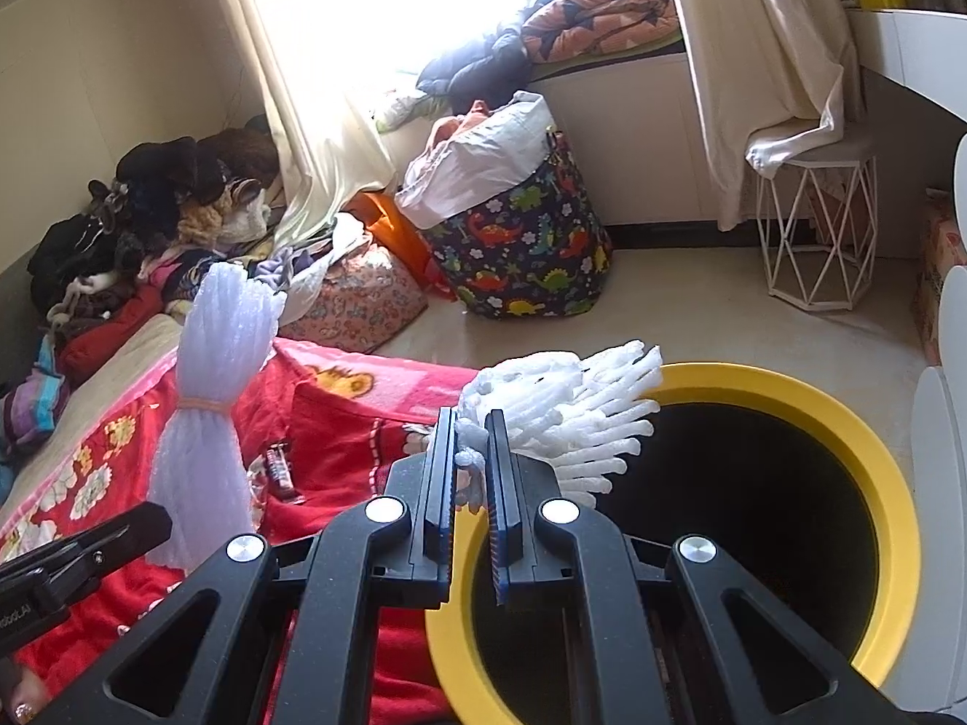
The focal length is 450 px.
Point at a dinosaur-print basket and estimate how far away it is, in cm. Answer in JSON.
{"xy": [531, 250], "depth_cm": 118.7}
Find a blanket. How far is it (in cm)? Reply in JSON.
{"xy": [612, 17], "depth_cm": 104.9}
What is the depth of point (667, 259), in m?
1.352
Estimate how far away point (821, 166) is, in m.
0.701
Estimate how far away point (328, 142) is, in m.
1.692
